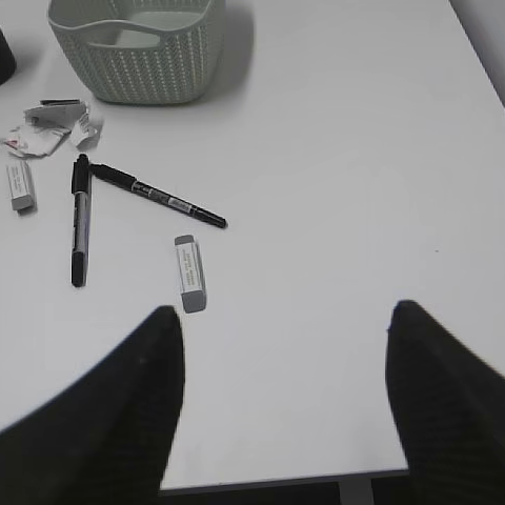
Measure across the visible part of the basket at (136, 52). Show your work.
Actual size ≈ 14.3 cm
Edge pixels: (64, 52), (220, 52)
Size in pixels = 220 − 64 = 156 px
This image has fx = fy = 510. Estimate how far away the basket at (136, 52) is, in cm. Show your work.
Distance = focal length × actual size / size in pixels = 510 × 14.3 / 156 = 46.8 cm
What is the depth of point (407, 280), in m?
0.399
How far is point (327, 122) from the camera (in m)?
0.511
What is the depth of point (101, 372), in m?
0.087
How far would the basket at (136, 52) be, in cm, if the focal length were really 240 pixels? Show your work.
Distance = focal length × actual size / size in pixels = 240 × 14.3 / 156 = 22.0 cm
